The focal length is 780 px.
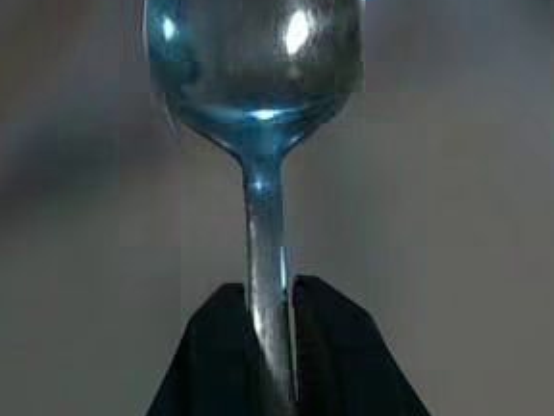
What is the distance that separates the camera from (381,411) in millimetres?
81

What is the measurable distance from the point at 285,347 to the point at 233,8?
5.8 cm

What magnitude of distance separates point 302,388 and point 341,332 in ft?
0.040

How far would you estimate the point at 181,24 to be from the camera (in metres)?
0.124

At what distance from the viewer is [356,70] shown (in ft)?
0.430

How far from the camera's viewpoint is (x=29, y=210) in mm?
932

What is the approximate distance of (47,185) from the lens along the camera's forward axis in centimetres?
95.1

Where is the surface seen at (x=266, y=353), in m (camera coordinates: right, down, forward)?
(-0.001, 0.016, 0.089)

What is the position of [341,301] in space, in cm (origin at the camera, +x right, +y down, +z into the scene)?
(0.8, 1.2, 10.2)

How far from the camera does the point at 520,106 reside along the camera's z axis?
3.023 ft

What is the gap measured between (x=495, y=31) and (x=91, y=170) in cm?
51.8

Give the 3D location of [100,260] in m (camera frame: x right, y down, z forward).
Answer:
(-0.202, 0.061, 0.886)

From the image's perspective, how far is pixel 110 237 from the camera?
89.6cm

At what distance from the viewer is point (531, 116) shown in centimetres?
92.1

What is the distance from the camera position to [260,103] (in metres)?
0.125
